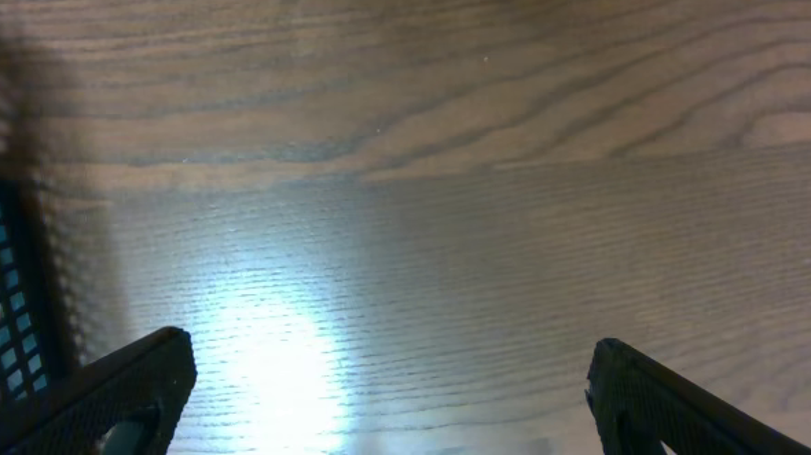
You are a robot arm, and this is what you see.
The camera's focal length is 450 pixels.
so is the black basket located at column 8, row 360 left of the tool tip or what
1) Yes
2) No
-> 1
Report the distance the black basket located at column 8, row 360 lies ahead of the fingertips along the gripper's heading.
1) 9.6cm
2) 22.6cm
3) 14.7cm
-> 1
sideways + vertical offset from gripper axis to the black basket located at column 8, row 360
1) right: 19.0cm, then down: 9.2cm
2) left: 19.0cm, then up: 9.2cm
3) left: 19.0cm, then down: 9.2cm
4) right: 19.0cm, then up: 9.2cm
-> 3
